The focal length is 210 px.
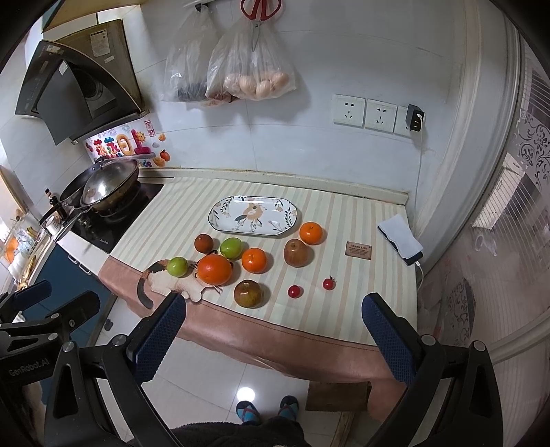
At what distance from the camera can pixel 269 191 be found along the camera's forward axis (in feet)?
2.482

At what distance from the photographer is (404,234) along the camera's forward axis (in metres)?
0.547

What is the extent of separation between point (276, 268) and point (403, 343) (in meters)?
0.483

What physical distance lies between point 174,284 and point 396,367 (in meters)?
0.576

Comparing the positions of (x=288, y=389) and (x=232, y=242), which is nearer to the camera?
(x=232, y=242)

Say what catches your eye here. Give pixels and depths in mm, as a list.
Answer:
- floral oval plate (253, 216): 669 mm

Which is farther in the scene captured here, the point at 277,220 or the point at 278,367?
the point at 277,220

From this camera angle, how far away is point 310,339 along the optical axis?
0.416 meters

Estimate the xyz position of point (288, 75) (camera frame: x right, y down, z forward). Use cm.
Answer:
(3.7, -39.0, 41.8)

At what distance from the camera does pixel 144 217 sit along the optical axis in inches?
29.06

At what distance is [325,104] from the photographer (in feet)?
1.654

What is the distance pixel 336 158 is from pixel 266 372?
1.113 m

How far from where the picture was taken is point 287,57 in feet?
1.332

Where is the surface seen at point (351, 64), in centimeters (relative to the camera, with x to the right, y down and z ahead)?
(20.0, -43.1, 38.8)

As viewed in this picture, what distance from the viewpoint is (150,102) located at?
61.9 cm

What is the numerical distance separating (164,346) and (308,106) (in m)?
0.628

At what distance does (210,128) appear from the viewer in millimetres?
673

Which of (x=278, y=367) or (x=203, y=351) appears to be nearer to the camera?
(x=278, y=367)
